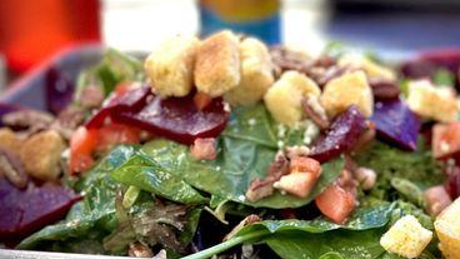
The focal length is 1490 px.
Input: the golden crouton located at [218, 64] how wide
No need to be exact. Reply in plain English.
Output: Width-wise, the golden crouton located at [218, 64] comes in at 2 centimeters.
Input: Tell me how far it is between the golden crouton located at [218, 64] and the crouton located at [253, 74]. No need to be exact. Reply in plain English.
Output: The estimated distance from the crouton located at [253, 74] to the golden crouton located at [218, 64] is 2 centimeters.
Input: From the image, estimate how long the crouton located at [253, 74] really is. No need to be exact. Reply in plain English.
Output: At its longest, the crouton located at [253, 74] measures roughly 3 centimeters.
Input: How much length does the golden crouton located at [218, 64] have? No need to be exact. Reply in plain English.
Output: The span of the golden crouton located at [218, 64] along its longest direction is 3 centimeters.
